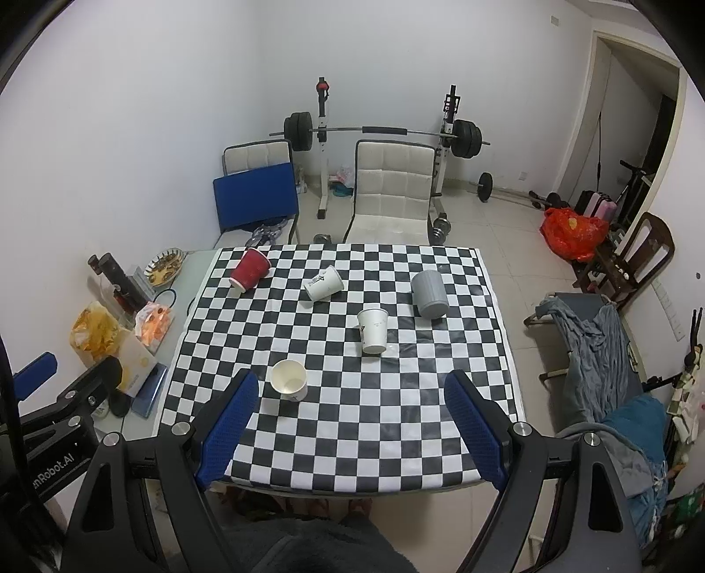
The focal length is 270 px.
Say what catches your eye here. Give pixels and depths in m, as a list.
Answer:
- grey cup (428, 294): 0.643 m
- cream paper cup (288, 379): 0.515 m
- red cup (250, 268): 0.715 m
- white paper cup (373, 329): 0.598 m

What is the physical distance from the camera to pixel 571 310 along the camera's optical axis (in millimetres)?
1198

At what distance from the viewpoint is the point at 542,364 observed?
1.294 metres

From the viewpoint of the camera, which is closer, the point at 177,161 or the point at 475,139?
the point at 177,161

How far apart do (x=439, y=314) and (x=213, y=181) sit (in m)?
1.280

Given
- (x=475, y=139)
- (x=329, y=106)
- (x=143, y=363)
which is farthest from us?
(x=329, y=106)

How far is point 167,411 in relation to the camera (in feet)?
1.695

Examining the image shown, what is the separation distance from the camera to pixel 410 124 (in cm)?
196.2

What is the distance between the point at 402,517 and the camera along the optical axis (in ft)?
2.828

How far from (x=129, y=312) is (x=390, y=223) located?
49.06 inches

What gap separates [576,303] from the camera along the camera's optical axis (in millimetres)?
1241

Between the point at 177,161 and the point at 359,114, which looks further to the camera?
the point at 359,114

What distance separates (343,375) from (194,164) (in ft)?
3.775

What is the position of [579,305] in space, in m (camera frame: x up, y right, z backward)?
(-0.044, 1.413, -1.234)

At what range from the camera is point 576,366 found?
97.3cm

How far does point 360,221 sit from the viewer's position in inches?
55.04

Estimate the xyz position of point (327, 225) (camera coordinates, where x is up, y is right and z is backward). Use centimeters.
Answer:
(55.6, -17.4, -203.6)

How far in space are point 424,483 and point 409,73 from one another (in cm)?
248.2
